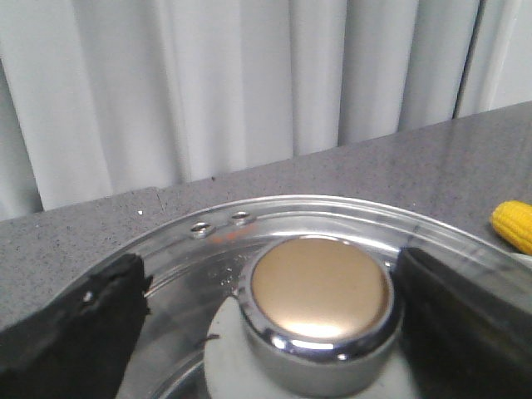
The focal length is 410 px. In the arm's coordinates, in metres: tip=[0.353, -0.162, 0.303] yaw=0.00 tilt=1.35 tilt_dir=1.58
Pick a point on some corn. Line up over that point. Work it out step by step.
Corn: at (510, 218)
Where the gripper would land: (265, 299)
Error right in the picture ≈ 0.243 m
Error up in the picture ≈ 0.238 m
Picture right, in the arm's axes = (cos(yaw), sin(yaw)) = (cos(0.00), sin(0.00)) = (1.000, 0.000)
Picture up, in the arm's axes = (-sin(yaw), cos(yaw)) = (0.000, 1.000)
Move = error right × picture right + error up × picture up = 0.243 × (1.000, 0.000) + 0.238 × (0.000, 1.000) = (0.243, 0.238) m
New position = tip + move = (0.353, -0.162) + (0.243, 0.238) = (0.596, 0.076) m
Length of the move = √(0.243² + 0.238²) = 0.340 m
Already lined up (within 0.02 m)? 0.340 ≥ 0.02, so no
